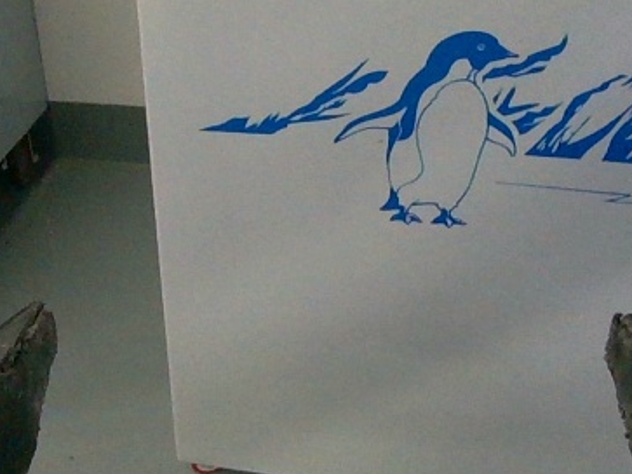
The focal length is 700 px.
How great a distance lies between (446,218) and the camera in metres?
0.440

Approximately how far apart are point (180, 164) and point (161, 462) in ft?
1.142

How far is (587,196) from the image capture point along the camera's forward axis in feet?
1.377

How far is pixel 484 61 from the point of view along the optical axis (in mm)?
381

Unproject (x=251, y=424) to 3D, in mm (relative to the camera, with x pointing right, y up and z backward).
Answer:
(-54, -155, -586)

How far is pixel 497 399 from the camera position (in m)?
0.522

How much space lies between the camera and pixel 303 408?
0.562m

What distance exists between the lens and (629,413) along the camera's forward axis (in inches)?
3.89

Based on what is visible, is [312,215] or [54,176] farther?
[54,176]

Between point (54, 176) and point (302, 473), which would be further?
point (54, 176)

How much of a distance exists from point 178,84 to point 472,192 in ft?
0.622

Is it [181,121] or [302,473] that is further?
[302,473]

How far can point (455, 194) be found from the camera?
1.408ft

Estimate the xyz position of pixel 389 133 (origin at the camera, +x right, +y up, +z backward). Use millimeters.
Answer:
(43, 62, -412)

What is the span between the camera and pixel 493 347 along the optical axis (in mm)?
492

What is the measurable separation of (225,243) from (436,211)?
14.2cm

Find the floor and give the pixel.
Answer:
[94,283]

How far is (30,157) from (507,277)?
0.843 m
